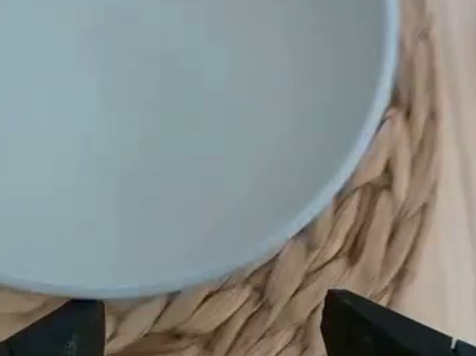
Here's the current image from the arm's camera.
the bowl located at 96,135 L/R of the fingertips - Left
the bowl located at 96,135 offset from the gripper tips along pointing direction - 40 millimetres
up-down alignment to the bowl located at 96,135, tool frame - Up 35 millimetres
